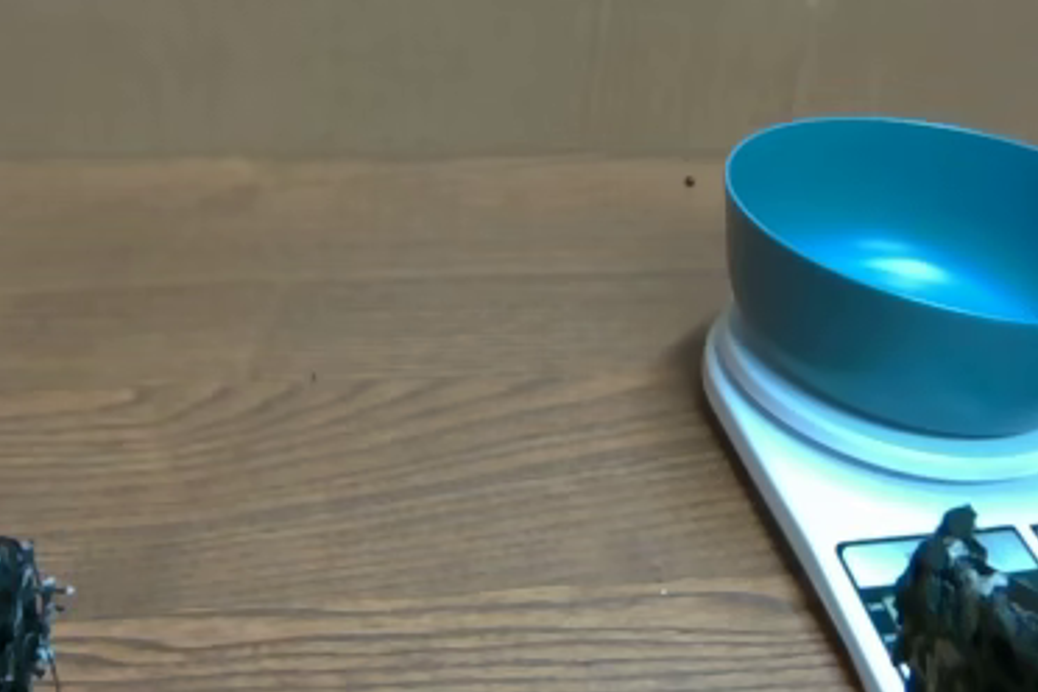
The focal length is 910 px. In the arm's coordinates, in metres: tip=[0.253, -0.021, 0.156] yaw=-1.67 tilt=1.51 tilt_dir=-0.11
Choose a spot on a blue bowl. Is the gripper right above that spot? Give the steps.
Blue bowl: at (966, 277)
Spot straight below the gripper: below the image
Gap right in the image: about 0.225 m
Gap up in the image: about 0.285 m
Image right, in the arm's axes = (cos(yaw), sin(yaw)) = (cos(-1.67), sin(-1.67)) = (-0.099, -0.995)
Image up, in the arm's axes = (-sin(yaw), cos(yaw)) = (0.995, -0.099)
Move = gap right * image right + gap up * image up = 0.225 * (-0.099, -0.995) + 0.285 * (0.995, -0.099) = (0.261, -0.252) m
Goal = tip + move = (0.253, -0.021) + (0.261, -0.252) = (0.514, -0.273) m
Length of the move = sqrt(0.261^2 + (-0.252)^2) = 0.363 m
Lined up (within 0.02 m)? 0.363 >= 0.02, so no
